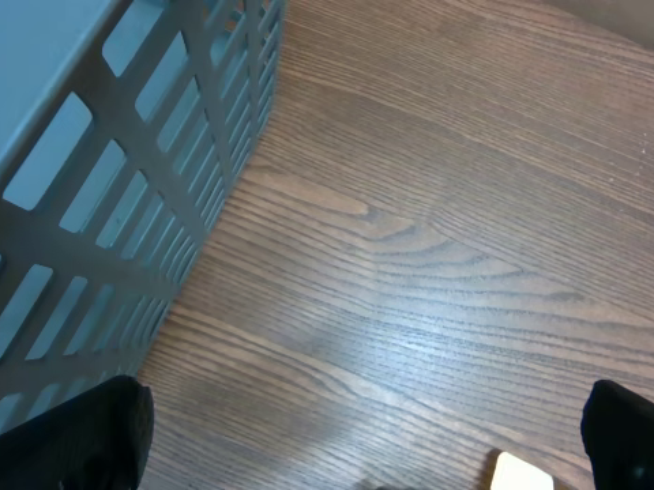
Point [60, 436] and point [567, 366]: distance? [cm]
34.8 cm
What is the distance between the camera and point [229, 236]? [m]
0.333 m
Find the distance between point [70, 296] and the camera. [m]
0.142 m
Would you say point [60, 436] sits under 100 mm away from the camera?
yes
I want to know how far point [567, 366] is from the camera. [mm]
328 mm
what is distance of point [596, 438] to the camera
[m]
0.087 m
